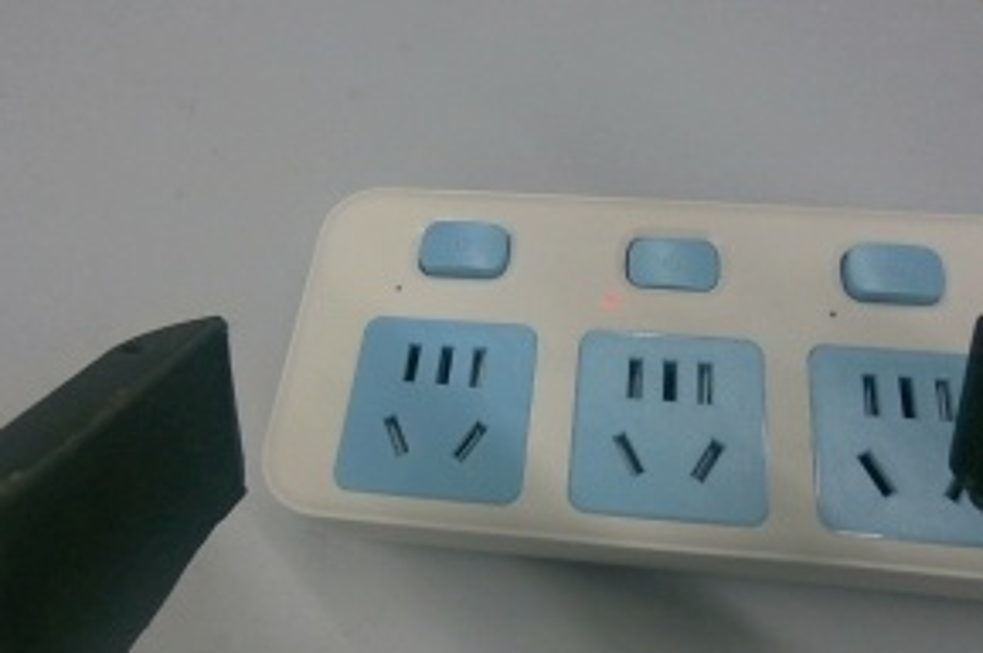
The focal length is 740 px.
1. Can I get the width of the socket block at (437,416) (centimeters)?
3.3 centimeters
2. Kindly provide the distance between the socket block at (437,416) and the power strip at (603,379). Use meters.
0.031 meters
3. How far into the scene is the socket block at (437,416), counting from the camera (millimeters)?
135 millimeters
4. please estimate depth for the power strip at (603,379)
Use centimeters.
13.6 centimeters
